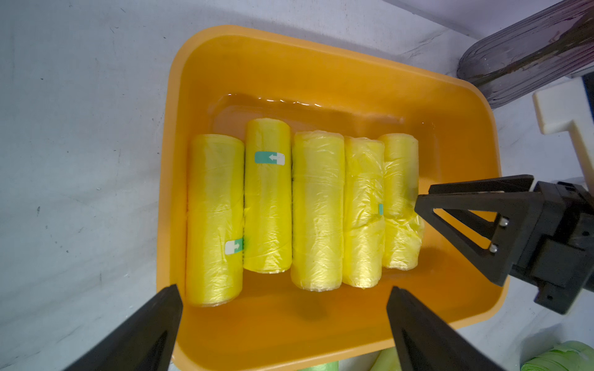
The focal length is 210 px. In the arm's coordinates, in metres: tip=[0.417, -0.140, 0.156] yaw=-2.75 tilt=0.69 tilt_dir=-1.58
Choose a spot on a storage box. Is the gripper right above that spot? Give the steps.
Storage box: at (244, 74)
Going straight down, the gripper lands at: (268, 268)
Gap right in the picture ≈ -0.021 m
Gap up in the picture ≈ 0.159 m
Picture right, in the arm's axes = (cos(yaw), sin(yaw)) = (cos(-2.75), sin(-2.75)) = (-0.924, -0.382)
Picture up, in the arm's axes = (-sin(yaw), cos(yaw)) = (0.382, -0.924)
Move = gap right × picture right + gap up × picture up = -0.021 × (-0.924, -0.382) + 0.159 × (0.382, -0.924) = (0.080, -0.139) m
Goal = tip + move = (0.417, -0.140) + (0.080, -0.139) = (0.497, -0.279) m
Distance to move = √(0.080² + (-0.139)²) = 0.160 m
Lined up (within 0.02 m)? 0.160 ≥ 0.02, so no
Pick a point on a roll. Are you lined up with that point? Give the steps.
Roll: at (215, 161)
Going straight down, the gripper lands at: (268, 268)
Gap right in the picture ≈ -0.040 m
Gap up in the picture ≈ 0.073 m
Picture right, in the arm's axes = (cos(yaw), sin(yaw)) = (cos(-2.75), sin(-2.75)) = (-0.924, -0.382)
Picture up, in the arm's axes = (-sin(yaw), cos(yaw)) = (0.382, -0.924)
Move = gap right × picture right + gap up × picture up = -0.040 × (-0.924, -0.382) + 0.073 × (0.382, -0.924) = (0.065, -0.052) m
Goal = tip + move = (0.417, -0.140) + (0.065, -0.052) = (0.482, -0.192) m
Distance to move = √(0.065² + (-0.052)²) = 0.083 m
Lined up (within 0.02 m)? 0.083 ≥ 0.02, so no
